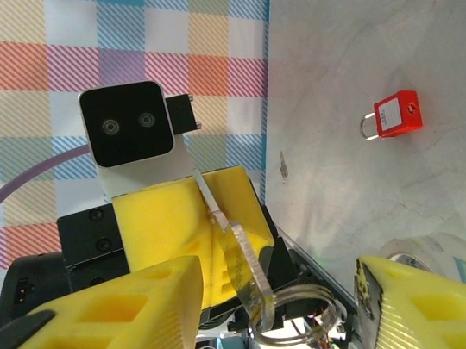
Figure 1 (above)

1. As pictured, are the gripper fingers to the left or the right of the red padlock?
left
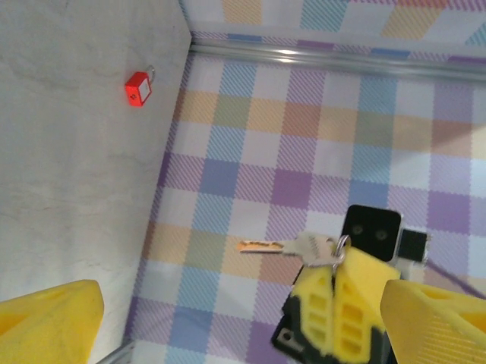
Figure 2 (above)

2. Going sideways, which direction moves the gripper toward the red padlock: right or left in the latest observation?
left
